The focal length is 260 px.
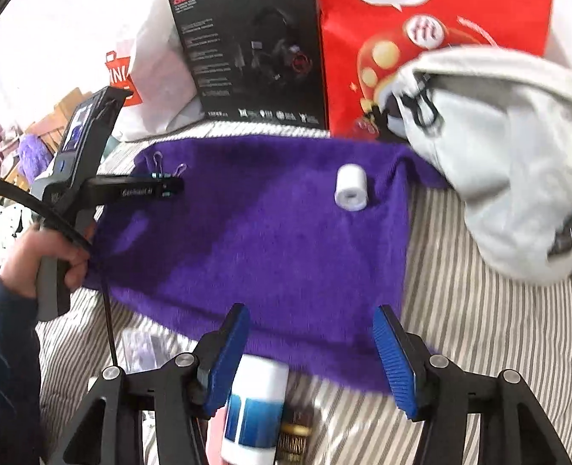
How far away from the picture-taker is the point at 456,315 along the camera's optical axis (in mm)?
168

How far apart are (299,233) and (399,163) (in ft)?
0.376

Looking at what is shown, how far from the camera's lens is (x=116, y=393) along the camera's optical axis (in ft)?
0.181

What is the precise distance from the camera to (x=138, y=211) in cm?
29.8

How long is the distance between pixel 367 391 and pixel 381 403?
15 millimetres

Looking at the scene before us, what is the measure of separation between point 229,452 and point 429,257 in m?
0.217

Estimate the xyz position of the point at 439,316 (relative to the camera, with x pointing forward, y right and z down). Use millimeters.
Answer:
(172, 120, 66)

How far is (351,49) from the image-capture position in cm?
20.7

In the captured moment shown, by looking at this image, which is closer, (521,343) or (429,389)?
(429,389)

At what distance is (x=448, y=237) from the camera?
209mm

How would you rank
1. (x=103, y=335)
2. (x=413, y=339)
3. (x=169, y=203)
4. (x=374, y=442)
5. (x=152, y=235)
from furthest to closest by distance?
1. (x=169, y=203)
2. (x=152, y=235)
3. (x=103, y=335)
4. (x=374, y=442)
5. (x=413, y=339)

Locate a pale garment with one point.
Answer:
[532, 166]

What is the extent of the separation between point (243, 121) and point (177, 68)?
5.57 inches

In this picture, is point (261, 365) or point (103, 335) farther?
point (103, 335)

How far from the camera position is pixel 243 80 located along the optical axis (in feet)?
1.020

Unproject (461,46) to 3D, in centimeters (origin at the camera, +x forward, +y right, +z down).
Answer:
(14.6, 14.6, -16.7)

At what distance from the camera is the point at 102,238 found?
0.859 ft

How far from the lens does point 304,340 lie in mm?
179
